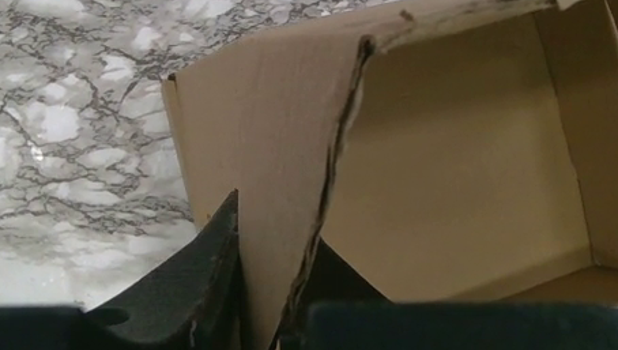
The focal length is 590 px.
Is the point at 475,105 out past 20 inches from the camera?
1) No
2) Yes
1)
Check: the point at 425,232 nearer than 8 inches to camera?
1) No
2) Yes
1)
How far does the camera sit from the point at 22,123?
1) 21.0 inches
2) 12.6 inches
2)
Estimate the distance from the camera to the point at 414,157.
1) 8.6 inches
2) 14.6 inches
2)
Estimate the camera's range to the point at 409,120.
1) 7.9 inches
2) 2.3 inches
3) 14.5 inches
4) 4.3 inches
3)
